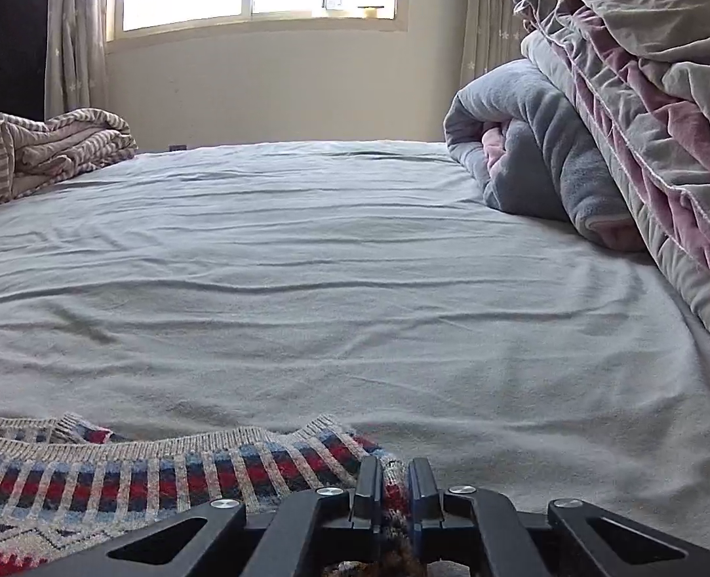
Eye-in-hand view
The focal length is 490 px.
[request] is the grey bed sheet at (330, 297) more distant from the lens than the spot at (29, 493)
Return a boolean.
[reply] True
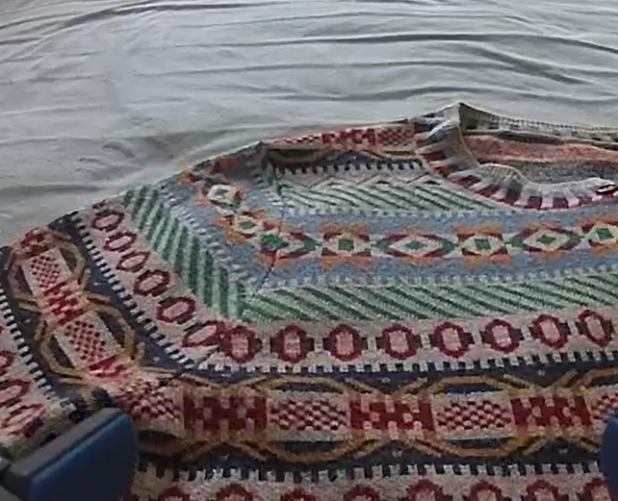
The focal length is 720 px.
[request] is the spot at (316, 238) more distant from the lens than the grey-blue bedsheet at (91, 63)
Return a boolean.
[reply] False
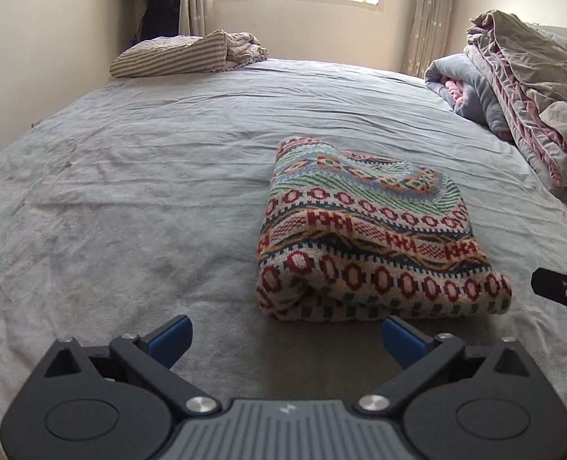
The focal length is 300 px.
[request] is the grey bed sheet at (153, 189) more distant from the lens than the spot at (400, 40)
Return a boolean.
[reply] False
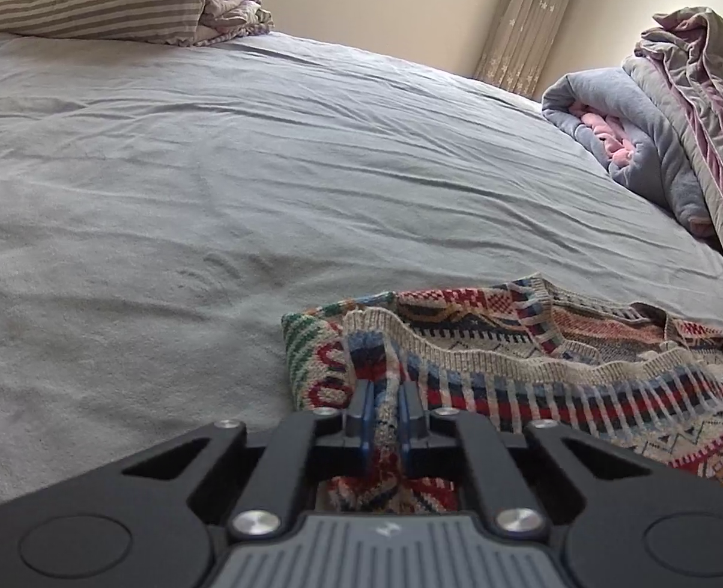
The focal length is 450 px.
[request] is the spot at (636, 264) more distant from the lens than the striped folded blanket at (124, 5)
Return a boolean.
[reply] False
